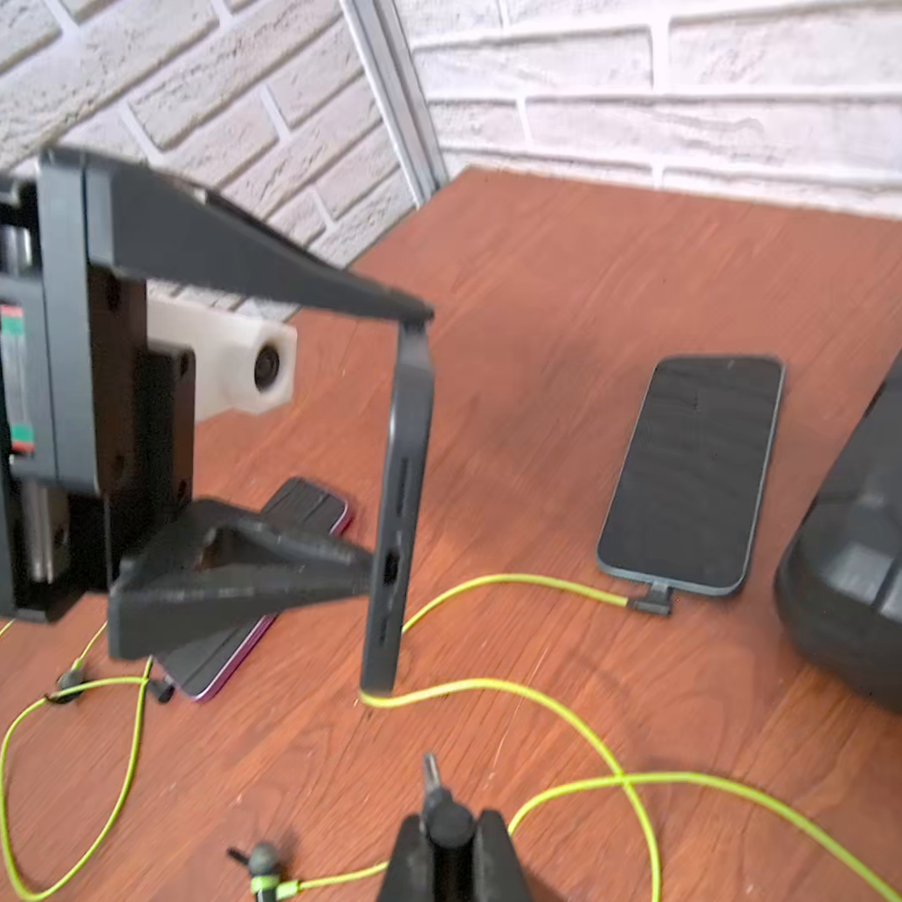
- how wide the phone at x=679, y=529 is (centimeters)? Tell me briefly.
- 6.9 cm, roughly.
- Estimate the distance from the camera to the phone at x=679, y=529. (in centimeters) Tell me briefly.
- Roughly 28.9 cm from the viewpoint.
